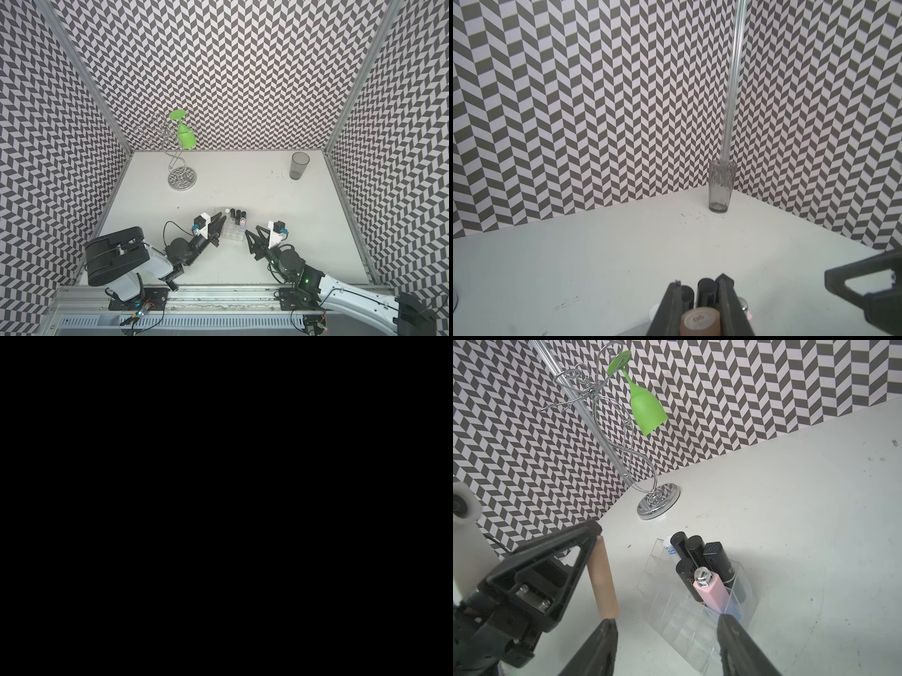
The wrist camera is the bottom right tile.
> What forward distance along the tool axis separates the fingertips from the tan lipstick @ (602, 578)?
Around 7.0 cm
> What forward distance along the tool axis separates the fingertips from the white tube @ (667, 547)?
Around 13.5 cm
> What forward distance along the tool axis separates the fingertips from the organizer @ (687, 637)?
Around 8.7 cm
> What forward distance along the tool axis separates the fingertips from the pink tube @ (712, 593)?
Around 6.3 cm
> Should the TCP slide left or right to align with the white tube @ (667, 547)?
Right
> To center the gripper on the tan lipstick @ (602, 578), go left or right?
Left
